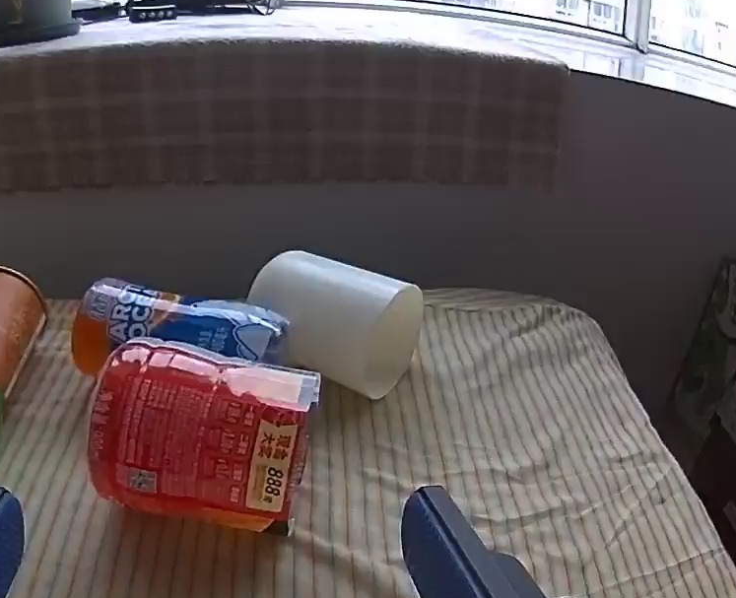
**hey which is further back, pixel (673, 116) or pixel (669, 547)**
Pixel (673, 116).

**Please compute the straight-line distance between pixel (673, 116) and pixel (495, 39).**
212 millimetres.

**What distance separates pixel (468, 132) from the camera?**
546 millimetres.

